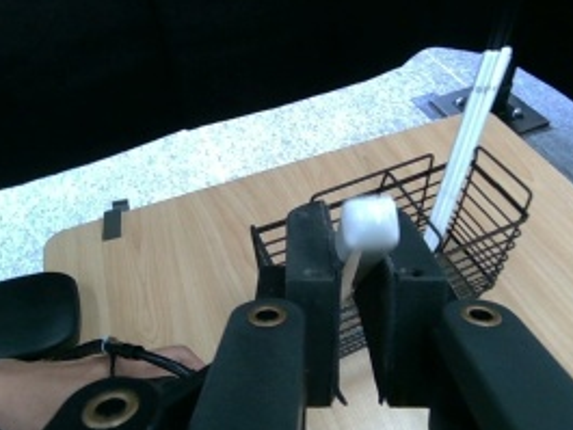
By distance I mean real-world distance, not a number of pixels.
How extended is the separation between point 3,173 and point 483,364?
1.438 metres

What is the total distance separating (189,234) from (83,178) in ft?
3.981

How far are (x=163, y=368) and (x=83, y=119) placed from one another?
3.578 feet

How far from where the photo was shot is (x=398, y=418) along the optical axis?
1.251ft

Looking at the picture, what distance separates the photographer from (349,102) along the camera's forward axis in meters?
1.744

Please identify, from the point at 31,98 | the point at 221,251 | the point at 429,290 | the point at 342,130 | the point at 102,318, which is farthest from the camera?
the point at 342,130

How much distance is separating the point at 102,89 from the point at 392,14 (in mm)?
853

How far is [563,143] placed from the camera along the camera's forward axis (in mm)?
1507

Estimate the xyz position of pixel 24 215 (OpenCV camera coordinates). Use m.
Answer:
(-0.825, -0.001, 1.506)

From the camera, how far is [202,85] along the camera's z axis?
1.320 metres

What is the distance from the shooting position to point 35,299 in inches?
17.95

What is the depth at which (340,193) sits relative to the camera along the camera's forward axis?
0.559 meters

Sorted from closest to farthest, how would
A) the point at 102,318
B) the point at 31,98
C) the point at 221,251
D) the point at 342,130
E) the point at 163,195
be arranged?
the point at 102,318, the point at 221,251, the point at 31,98, the point at 163,195, the point at 342,130

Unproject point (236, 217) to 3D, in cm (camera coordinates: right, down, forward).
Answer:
(-5.7, 0.2, 54.8)

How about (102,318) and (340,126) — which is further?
(340,126)

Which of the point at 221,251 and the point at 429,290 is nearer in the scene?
the point at 429,290

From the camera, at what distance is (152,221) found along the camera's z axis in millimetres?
554

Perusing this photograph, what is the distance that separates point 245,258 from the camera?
50.6 centimetres

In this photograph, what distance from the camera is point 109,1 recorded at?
41.90 inches

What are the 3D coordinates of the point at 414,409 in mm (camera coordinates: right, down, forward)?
(106, 160, 384)

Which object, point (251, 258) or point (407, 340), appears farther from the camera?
point (251, 258)

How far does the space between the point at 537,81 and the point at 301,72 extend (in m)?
0.976

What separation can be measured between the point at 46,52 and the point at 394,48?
999 mm
